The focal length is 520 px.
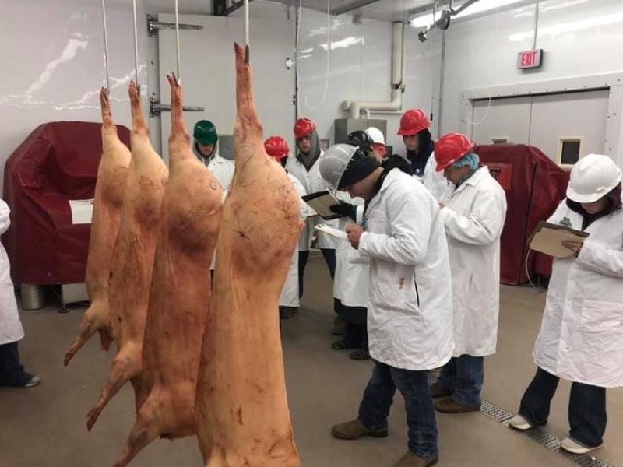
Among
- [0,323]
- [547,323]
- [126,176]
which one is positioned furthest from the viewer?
[0,323]

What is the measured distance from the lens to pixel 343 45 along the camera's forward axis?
600cm

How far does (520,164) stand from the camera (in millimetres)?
4929

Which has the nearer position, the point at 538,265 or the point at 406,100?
the point at 538,265

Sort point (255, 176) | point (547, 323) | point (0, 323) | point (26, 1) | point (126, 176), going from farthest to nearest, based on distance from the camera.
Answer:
point (26, 1)
point (0, 323)
point (547, 323)
point (126, 176)
point (255, 176)

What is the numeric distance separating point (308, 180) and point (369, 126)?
7.32ft

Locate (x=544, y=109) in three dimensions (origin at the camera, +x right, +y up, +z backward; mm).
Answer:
(2432, 1295, -5416)

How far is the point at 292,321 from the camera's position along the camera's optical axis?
401 cm

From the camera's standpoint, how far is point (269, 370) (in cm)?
81

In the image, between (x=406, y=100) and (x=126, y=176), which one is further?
(x=406, y=100)

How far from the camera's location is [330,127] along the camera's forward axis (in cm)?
608

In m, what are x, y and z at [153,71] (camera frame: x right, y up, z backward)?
(-1.50, 1.54, -4.97)

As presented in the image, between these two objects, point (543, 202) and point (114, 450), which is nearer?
point (114, 450)

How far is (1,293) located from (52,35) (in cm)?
271

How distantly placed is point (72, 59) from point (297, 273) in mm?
2755

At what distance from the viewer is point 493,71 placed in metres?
5.90

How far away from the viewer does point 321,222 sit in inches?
149

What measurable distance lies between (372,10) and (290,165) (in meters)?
2.79

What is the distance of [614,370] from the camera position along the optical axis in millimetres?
2073

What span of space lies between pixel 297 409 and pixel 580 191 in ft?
5.48

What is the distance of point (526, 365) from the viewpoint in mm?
3221

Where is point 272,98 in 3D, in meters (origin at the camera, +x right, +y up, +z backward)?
(-0.39, 1.39, -5.36)

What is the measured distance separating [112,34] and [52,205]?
5.53 ft
